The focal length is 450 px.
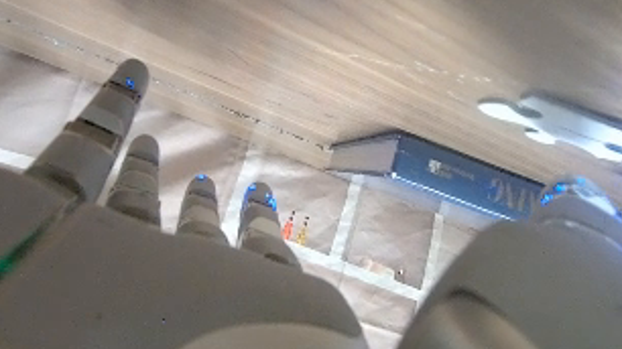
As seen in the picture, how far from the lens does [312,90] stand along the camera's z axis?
22.6 centimetres

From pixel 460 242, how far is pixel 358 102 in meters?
0.657

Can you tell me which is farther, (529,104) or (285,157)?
(285,157)

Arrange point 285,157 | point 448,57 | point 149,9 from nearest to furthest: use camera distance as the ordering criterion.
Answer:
point 448,57
point 149,9
point 285,157

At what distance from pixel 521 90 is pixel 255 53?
10.4 centimetres

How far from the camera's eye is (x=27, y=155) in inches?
22.25

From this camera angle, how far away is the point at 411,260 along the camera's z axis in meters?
0.784

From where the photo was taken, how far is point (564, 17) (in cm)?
9.3

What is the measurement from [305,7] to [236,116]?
0.315 metres

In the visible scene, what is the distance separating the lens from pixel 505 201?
0.825 ft

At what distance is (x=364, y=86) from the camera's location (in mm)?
188

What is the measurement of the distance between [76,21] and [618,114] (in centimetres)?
26.1

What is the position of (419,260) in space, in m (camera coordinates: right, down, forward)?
(0.176, 0.128, 0.789)

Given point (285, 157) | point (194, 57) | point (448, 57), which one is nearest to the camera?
point (448, 57)

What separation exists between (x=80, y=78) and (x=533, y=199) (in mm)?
557

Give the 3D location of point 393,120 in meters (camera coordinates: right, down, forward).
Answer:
(0.040, -0.026, 0.229)

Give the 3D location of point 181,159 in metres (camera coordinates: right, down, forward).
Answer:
(-0.186, -0.021, 0.635)

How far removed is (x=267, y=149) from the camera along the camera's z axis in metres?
0.678

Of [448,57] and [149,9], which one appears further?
[149,9]

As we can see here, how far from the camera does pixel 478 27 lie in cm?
10.8

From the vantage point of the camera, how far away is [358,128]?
0.921ft

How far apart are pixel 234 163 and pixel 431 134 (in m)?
0.463

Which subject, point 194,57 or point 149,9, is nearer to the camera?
point 149,9
